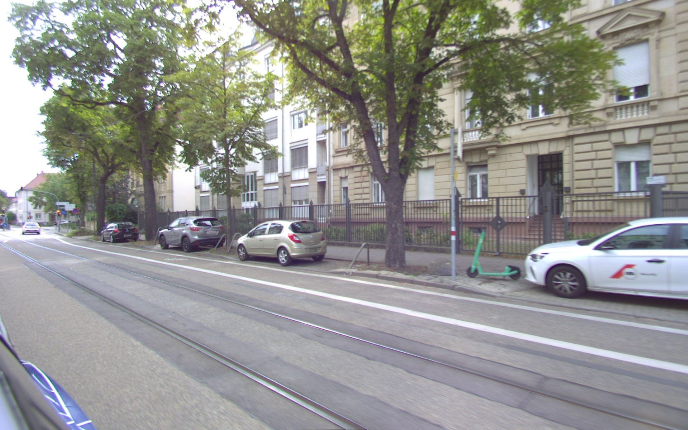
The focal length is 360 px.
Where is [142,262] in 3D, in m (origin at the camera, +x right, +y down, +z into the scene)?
(-6.98, 1.68, 12.74)

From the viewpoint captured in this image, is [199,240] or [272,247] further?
[199,240]

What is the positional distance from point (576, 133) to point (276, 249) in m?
13.4

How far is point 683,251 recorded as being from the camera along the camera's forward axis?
5.59 metres

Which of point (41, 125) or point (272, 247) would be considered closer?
point (272, 247)

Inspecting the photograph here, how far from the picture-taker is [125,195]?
46.3 metres

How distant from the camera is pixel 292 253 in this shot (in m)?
11.3

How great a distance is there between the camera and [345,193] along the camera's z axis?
83.6 feet

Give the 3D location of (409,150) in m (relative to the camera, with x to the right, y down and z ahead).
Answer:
(1.87, -1.62, 9.45)

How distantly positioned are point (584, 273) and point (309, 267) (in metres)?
7.08

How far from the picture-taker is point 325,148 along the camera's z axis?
27.3 m

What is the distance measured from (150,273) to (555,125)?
55.4 feet

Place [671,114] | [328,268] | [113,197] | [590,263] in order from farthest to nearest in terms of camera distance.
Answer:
1. [113,197]
2. [671,114]
3. [328,268]
4. [590,263]

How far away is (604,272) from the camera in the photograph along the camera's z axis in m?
6.27

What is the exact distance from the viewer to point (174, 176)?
151ft

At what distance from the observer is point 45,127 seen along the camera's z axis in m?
28.1

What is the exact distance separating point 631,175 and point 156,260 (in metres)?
18.9

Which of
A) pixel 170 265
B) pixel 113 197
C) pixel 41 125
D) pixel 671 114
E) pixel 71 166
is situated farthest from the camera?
pixel 113 197

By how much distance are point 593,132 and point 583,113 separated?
8.66m

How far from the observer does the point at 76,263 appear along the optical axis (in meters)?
12.4

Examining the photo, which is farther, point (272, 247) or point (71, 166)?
point (71, 166)

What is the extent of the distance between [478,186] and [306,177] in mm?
12792

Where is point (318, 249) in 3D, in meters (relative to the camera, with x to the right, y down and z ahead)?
(-0.66, 1.14, 11.79)
